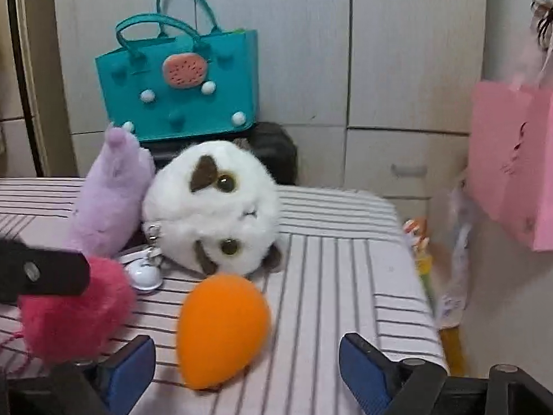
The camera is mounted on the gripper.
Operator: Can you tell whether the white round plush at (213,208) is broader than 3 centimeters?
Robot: Yes
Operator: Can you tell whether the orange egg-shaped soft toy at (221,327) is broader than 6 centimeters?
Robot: No
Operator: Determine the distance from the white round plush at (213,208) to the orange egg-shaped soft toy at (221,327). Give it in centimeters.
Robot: 6.2
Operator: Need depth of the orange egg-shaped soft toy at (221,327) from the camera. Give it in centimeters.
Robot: 16.5
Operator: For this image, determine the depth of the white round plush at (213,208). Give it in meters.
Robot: 0.202
